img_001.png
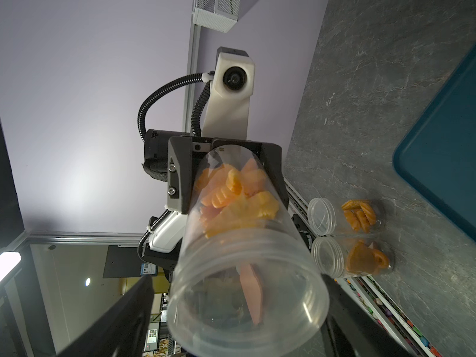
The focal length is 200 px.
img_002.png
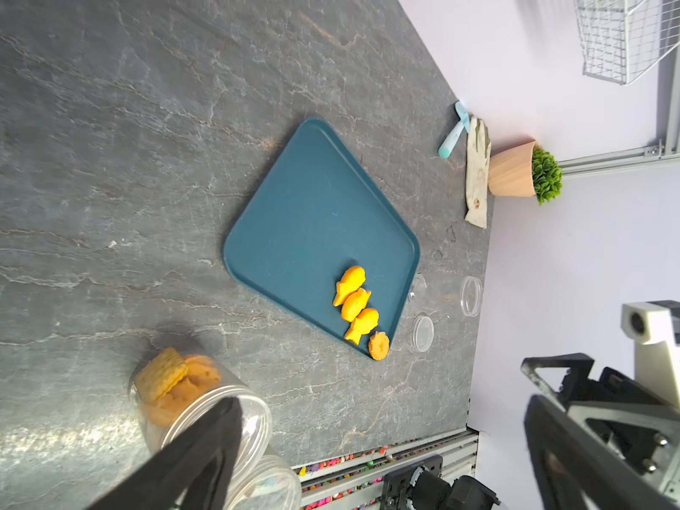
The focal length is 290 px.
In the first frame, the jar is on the right.
